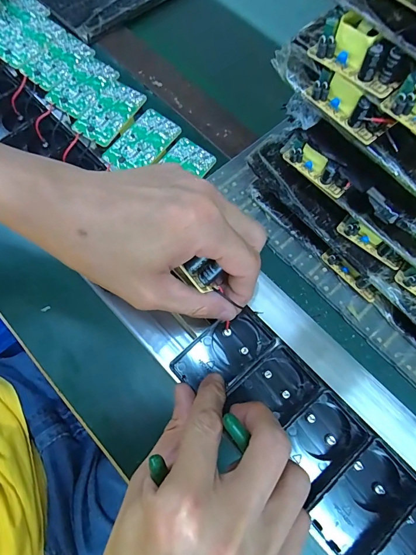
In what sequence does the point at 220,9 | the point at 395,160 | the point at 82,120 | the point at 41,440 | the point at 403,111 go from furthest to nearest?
the point at 220,9
the point at 41,440
the point at 82,120
the point at 395,160
the point at 403,111

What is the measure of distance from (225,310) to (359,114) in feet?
0.531

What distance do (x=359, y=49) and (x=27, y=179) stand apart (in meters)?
0.215

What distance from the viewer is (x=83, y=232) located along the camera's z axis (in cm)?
17.0

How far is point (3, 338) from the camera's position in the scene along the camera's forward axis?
656mm

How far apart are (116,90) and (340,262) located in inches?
10.30

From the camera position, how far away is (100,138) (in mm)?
282

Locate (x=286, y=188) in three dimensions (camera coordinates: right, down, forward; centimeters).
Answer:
(7.6, -8.7, 32.3)

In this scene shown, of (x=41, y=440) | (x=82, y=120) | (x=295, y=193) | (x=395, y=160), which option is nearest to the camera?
(x=395, y=160)

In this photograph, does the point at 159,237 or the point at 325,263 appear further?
the point at 325,263

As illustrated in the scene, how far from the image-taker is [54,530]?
0.344m

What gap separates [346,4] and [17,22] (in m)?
0.306

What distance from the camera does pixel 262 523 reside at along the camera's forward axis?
0.543 feet

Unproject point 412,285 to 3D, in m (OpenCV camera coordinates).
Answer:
(0.177, 0.007, 0.285)

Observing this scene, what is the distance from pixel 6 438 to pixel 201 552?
0.305 m

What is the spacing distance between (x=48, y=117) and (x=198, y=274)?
216mm

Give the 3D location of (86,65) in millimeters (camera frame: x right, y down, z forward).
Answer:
(-113, -197, 307)

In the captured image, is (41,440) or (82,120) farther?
(41,440)

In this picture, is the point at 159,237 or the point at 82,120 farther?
the point at 82,120

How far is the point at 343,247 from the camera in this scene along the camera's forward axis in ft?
0.990

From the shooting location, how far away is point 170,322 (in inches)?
10.60

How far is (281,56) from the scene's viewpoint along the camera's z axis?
0.876ft

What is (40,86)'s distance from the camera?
299 mm
